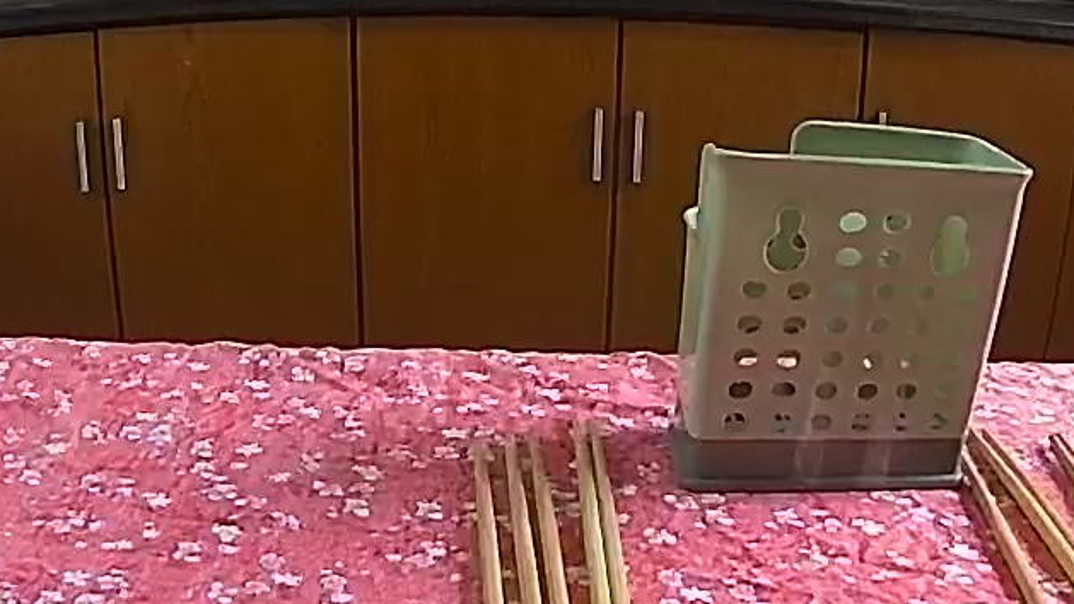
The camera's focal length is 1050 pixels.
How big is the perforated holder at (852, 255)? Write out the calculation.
True span: about 15.7 cm
Opposite edges: (839, 487), (862, 125)
Apparent span = sqrt((862 - 839)^2 + (487 - 125)^2) = 363 px
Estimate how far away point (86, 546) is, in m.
0.377
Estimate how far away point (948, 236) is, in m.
0.386
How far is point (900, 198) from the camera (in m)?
0.379
